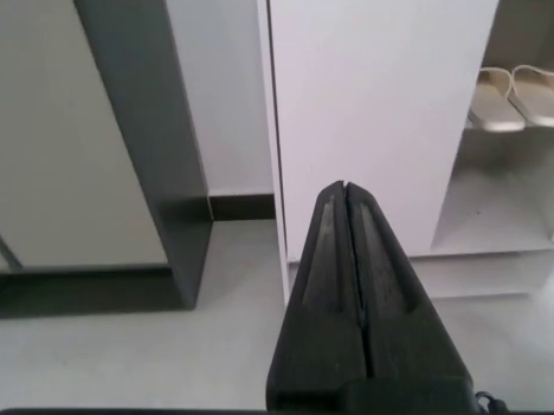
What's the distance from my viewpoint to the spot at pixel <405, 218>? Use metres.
0.56 metres
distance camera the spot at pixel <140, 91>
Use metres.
0.50 metres
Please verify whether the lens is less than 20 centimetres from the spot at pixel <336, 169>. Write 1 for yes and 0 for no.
0
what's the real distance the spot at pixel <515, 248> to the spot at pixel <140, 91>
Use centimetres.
60 centimetres
